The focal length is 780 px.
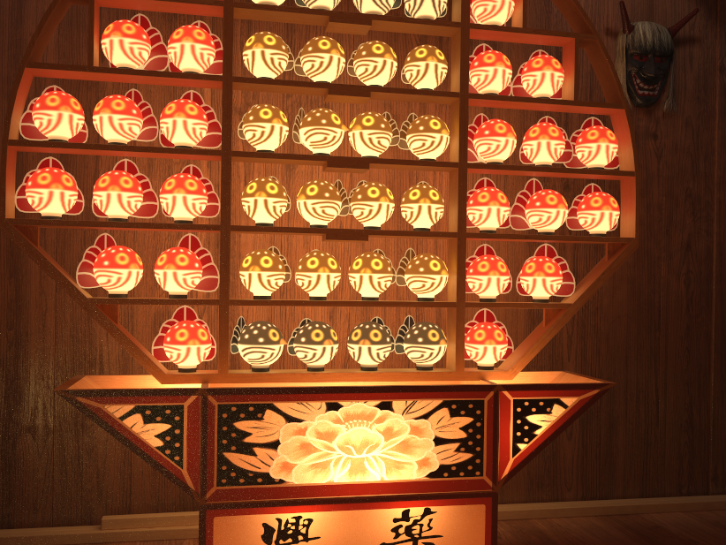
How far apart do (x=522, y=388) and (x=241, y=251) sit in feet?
3.93

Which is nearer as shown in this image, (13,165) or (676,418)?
(13,165)

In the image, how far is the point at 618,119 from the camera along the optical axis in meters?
2.61

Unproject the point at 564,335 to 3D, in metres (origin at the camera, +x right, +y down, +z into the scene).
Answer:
(0.83, 0.26, 3.18)

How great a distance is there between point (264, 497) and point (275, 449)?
0.46 feet

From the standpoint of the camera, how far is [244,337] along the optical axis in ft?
7.70

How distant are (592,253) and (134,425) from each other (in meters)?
1.96

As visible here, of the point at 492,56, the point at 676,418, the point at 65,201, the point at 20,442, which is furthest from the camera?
the point at 676,418

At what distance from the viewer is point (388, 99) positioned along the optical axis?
2.50m

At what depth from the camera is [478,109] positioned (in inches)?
123

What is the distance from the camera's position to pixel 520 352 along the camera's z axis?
2.52 metres

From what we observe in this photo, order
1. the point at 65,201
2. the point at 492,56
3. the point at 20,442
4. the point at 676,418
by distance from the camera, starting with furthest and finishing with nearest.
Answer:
the point at 676,418 > the point at 20,442 > the point at 492,56 > the point at 65,201

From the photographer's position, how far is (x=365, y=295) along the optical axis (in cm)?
244

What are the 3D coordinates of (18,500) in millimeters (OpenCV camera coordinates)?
(-1224, 810, 2803)

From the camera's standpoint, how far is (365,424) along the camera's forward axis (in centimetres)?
227

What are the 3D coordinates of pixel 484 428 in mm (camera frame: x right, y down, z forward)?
(366, 471, 2331)

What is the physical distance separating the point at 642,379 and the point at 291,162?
70.9 inches

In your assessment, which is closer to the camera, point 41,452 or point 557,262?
point 557,262

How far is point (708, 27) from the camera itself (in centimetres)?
332

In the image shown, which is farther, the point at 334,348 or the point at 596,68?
the point at 596,68

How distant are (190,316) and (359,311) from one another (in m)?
0.80

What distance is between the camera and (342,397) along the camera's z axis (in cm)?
225

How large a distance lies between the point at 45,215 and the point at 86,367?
0.77m
